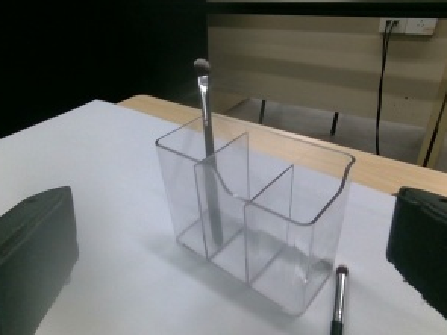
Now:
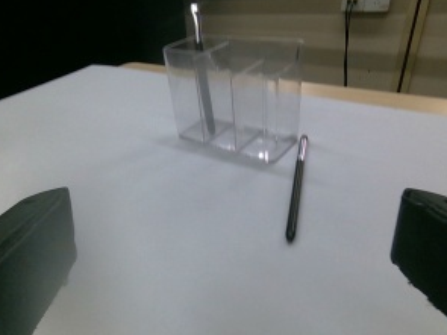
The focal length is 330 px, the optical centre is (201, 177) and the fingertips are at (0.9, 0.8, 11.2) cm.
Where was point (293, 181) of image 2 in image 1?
out of view
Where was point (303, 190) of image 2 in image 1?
out of view
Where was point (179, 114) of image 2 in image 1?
[175, 204]
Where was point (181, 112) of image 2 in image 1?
[177, 201]
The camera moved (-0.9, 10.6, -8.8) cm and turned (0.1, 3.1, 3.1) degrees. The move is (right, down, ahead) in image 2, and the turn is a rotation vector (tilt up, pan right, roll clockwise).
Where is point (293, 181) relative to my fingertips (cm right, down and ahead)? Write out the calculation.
Match in image 1: out of view, so can't triangulate
Depth ≈ 28.5 cm
Right of the camera = (x − centre x) × depth ÷ focal length = (293 − 201) × 28.5 ÷ 330 = 7.9 cm
Down from the camera = (y − centre y) × depth ÷ focal length = (181 − 177) × 28.5 ÷ 330 = 0.3 cm
From the fingertips = (right, down, depth) − fingertips = (7.9, 0.3, 28.5) − (0.9, 0.8, 11.2) = (7.0, -0.5, 17.3) cm
Would the fingertips close on that exact spot? no
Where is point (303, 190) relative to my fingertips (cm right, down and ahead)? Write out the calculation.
Match in image 1: out of view, so can't triangulate
Depth ≈ 28.0 cm
Right of the camera = (x − centre x) × depth ÷ focal length = (303 − 201) × 28.0 ÷ 330 = 8.7 cm
Down from the camera = (y − centre y) × depth ÷ focal length = (190 − 177) × 28.0 ÷ 330 = 1.1 cm
From the fingertips = (right, down, depth) − fingertips = (8.7, 1.1, 28.0) − (0.9, 0.8, 11.2) = (7.8, 0.3, 16.8) cm
Would the fingertips close on that exact spot? no
